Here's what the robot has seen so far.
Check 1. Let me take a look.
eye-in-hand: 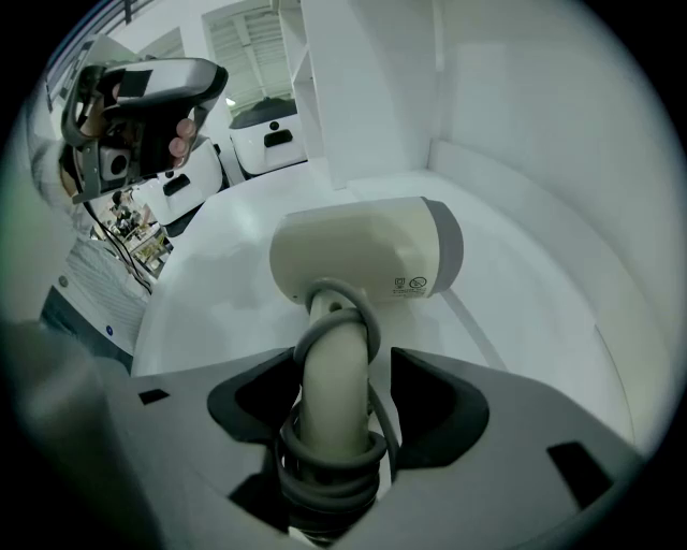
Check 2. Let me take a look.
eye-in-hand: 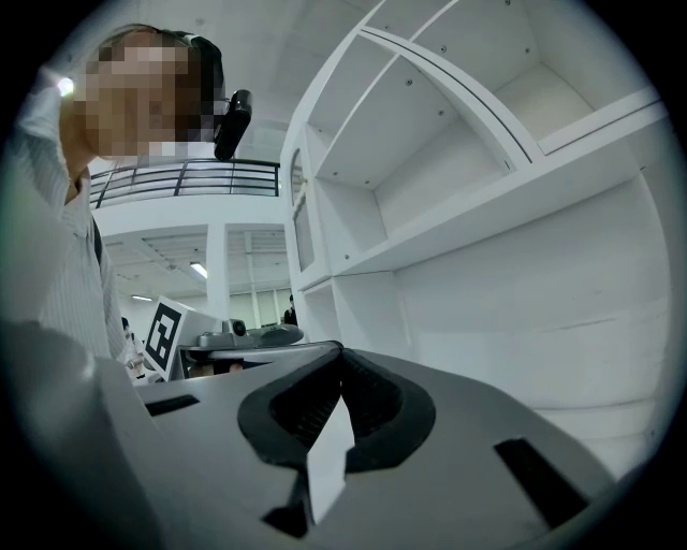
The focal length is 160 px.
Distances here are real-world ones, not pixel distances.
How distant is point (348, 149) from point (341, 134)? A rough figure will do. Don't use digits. five centimetres
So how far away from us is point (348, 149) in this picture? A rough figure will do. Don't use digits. thirty-seven centimetres
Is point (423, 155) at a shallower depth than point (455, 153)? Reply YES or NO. NO
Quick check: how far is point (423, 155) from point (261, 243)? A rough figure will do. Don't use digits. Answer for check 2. two hundred ninety-two centimetres
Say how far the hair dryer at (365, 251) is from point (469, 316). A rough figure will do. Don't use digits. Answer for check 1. eleven centimetres
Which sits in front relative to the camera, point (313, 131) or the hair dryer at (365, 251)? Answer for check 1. the hair dryer at (365, 251)
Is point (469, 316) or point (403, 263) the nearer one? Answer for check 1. point (403, 263)
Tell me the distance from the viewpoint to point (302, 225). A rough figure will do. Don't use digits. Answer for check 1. ten centimetres
